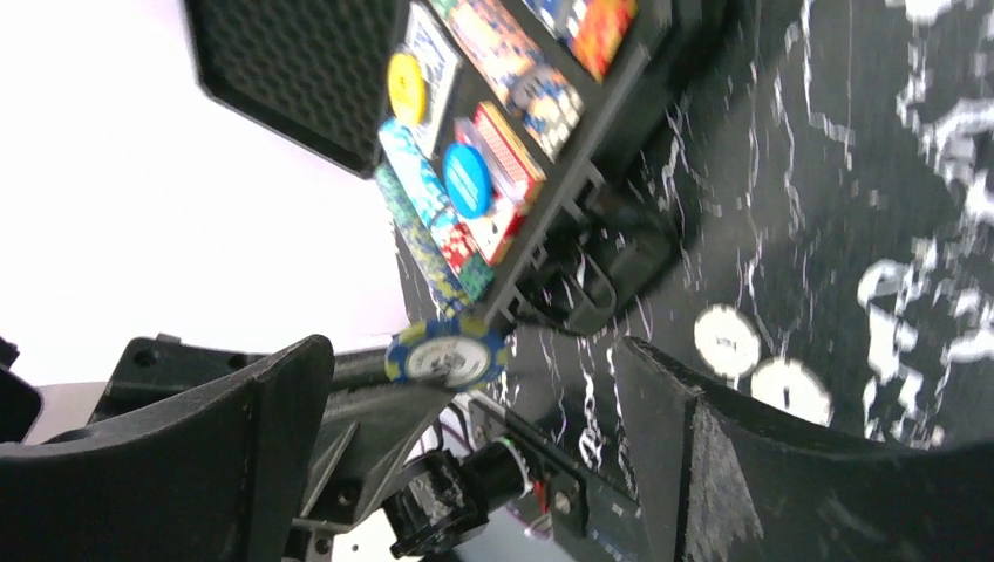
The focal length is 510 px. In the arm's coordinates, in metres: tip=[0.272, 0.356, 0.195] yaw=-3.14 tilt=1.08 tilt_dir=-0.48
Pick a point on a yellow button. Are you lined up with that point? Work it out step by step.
Yellow button: pixel (406, 88)
Spot straight below the gripper: (804, 235)
Gap right in the image ≈ -0.261 m
Gap up in the image ≈ 0.047 m
Image right, in the arm's axes = (cos(yaw), sin(yaw)) = (cos(-3.14), sin(-3.14)) = (-1.000, -0.002)
Image up, in the arm's axes = (-sin(yaw), cos(yaw)) = (0.002, -1.000)
Move = gap right * image right + gap up * image up = -0.261 * (-1.000, -0.002) + 0.047 * (0.002, -1.000) = (0.261, -0.046) m
Goal = tip + move = (0.272, 0.356) + (0.261, -0.046) = (0.533, 0.310) m
Distance to move = sqrt(0.261^2 + (-0.046)^2) = 0.265 m
Lined up (within 0.02 m)? 0.265 >= 0.02, so no
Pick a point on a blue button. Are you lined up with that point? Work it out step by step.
Blue button: pixel (468, 182)
Spot straight below the gripper: (804, 235)
Gap right in the image ≈ -0.171 m
Gap up in the image ≈ -0.003 m
Image right, in the arm's axes = (cos(yaw), sin(yaw)) = (cos(-3.14), sin(-3.14)) = (-1.000, -0.002)
Image up, in the arm's axes = (-sin(yaw), cos(yaw)) = (0.002, -1.000)
Move = gap right * image right + gap up * image up = -0.171 * (-1.000, -0.002) + (-0.003) * (0.002, -1.000) = (0.171, 0.003) m
Goal = tip + move = (0.272, 0.356) + (0.171, 0.003) = (0.443, 0.359) m
Distance to move = sqrt(0.171^2 + 0.003^2) = 0.171 m
Lined up (within 0.02 m)? 0.171 >= 0.02, so no
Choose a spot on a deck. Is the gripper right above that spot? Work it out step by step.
Deck: pixel (506, 150)
Spot straight below the gripper: (804, 235)
Gap right in the image ≈ -0.150 m
Gap up in the image ≈ 0.019 m
Image right, in the arm's axes = (cos(yaw), sin(yaw)) = (cos(-3.14), sin(-3.14)) = (-1.000, -0.002)
Image up, in the arm's axes = (-sin(yaw), cos(yaw)) = (0.002, -1.000)
Move = gap right * image right + gap up * image up = -0.150 * (-1.000, -0.002) + 0.019 * (0.002, -1.000) = (0.150, -0.019) m
Goal = tip + move = (0.272, 0.356) + (0.150, -0.019) = (0.422, 0.337) m
Distance to move = sqrt(0.150^2 + (-0.019)^2) = 0.151 m
Lined up (within 0.02 m)? 0.151 >= 0.02, so no
